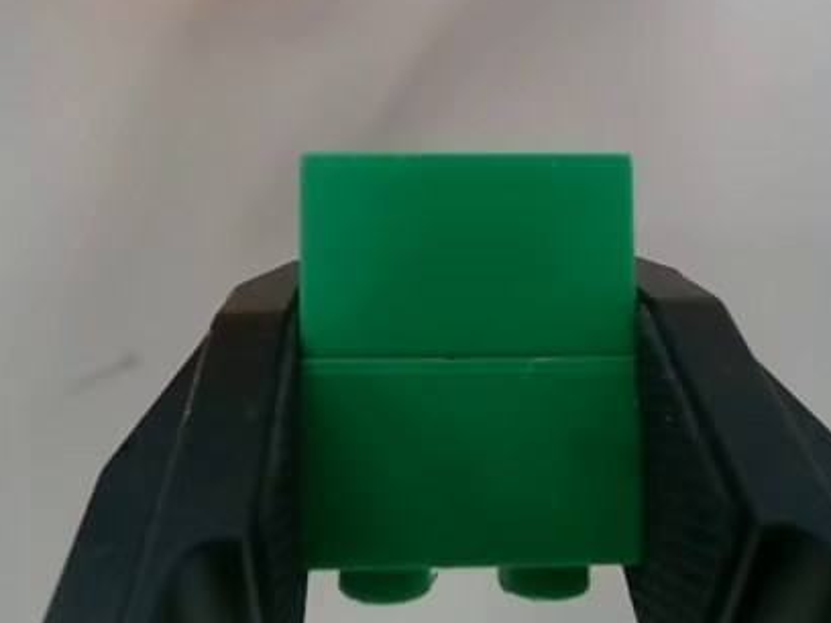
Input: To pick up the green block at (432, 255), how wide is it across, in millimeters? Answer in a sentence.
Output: The true width of the green block at (432, 255) is 19 mm.
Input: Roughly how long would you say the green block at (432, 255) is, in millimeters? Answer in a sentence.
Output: A ruler laid along the green block at (432, 255) would read about 32 mm.
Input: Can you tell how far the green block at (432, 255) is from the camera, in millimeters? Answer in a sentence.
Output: The z-distance from the camera to the green block at (432, 255) is 77 mm.
